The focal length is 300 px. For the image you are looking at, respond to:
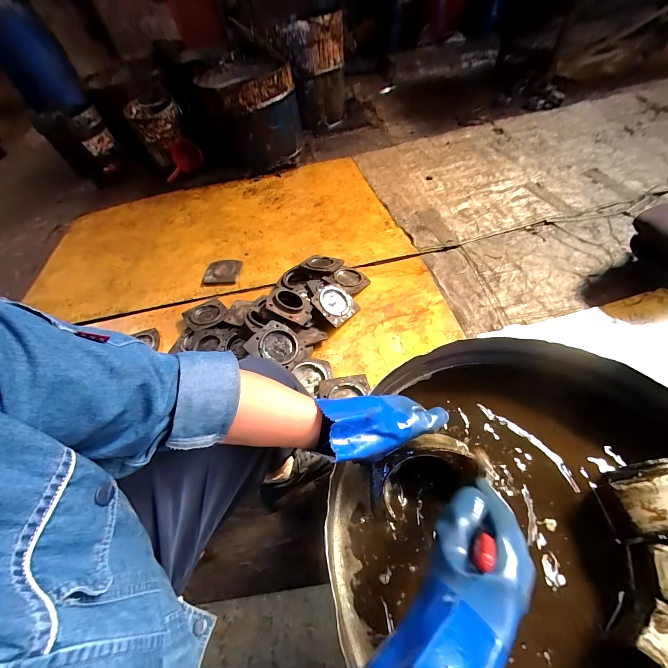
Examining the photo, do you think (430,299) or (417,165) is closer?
(430,299)

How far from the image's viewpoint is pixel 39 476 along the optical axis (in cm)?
19.4

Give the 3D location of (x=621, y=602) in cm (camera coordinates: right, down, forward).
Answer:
(35.9, 33.6, 37.8)

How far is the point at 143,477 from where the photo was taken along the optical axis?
0.357 m

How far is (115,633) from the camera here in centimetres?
20.1

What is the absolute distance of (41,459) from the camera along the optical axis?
195 mm

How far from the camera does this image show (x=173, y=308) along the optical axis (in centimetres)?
134.8

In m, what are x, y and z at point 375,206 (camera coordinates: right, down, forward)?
(0.242, -0.741, 1.759)

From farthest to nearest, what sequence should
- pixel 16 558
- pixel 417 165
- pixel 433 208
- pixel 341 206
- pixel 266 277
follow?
pixel 417 165, pixel 341 206, pixel 433 208, pixel 266 277, pixel 16 558

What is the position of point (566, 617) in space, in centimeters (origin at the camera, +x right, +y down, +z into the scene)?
(29.0, 35.4, 37.7)

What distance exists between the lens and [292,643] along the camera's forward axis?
59.8 cm

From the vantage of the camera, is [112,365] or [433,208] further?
[433,208]

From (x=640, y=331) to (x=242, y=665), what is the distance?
4.692ft

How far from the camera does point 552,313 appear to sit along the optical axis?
1.064m

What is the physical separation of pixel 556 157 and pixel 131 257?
2667 mm

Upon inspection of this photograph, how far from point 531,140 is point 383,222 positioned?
149.5 centimetres

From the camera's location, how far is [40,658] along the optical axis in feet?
0.532

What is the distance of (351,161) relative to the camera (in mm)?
2524

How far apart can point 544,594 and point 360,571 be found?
238 mm

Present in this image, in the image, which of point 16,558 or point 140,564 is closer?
point 16,558

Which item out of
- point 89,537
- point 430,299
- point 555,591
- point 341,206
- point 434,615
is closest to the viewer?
point 89,537

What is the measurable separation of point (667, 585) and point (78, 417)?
0.629 meters

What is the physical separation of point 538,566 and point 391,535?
19.5 centimetres
